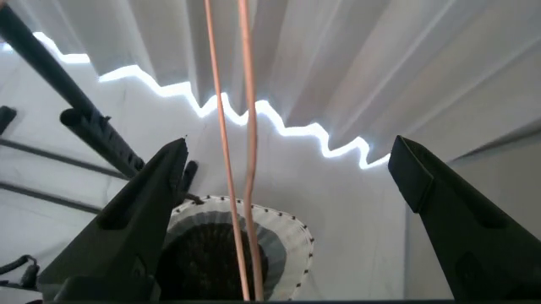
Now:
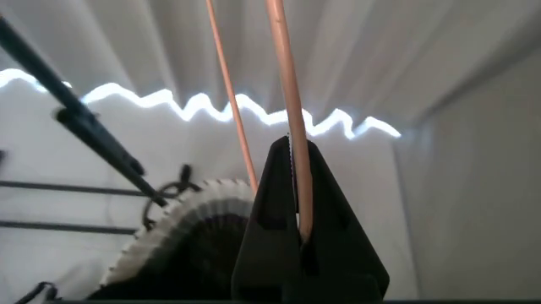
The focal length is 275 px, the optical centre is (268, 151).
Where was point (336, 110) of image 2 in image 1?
[357, 138]
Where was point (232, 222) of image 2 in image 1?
[227, 231]
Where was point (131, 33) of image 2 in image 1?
[164, 21]
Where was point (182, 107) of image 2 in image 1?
[200, 103]
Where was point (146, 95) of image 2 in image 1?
[166, 85]
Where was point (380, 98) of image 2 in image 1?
[404, 135]
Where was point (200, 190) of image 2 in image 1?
[201, 203]
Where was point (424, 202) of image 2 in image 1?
[427, 250]
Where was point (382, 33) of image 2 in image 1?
[422, 73]
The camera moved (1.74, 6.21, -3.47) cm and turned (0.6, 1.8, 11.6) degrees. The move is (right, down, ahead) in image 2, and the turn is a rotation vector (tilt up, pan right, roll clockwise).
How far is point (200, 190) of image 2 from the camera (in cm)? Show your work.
Same point in image 1: (201, 203)
Lens distortion: small
Corrected for the turn = (201, 203) rotated by (-0.6, -1.8, -11.6) degrees = (204, 220)
Disparity in y = 220 - 190 = 30 px
Pixels from centre = 220 - 151 = 69 px
Depth = (focal length × move down - pixels from centre × move ahead) / disparity = (275 × 6.21 - 69 × (-3.47)) / 30 = (1707.75 - (-239.43)) / 30 = 1947.18 / 30 = 64.9 cm
